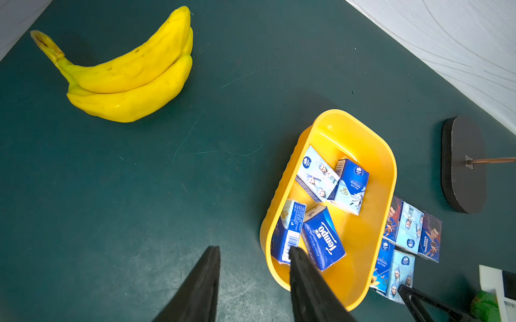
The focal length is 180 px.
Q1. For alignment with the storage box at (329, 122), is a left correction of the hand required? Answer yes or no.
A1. No.

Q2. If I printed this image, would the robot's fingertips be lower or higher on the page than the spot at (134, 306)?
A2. In the image, the robot's fingertips appear higher than the spot at (134, 306).

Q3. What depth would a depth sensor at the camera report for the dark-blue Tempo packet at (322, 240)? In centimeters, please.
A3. 27 centimetres, roughly.

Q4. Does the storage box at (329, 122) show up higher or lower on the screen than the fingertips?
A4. In the picture, the storage box at (329, 122) appears higher than the fingertips.

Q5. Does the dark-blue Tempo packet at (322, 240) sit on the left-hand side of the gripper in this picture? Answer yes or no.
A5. No.

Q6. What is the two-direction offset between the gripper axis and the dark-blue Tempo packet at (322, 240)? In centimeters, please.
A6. Move the gripper 10 centimetres right and 14 centimetres down.

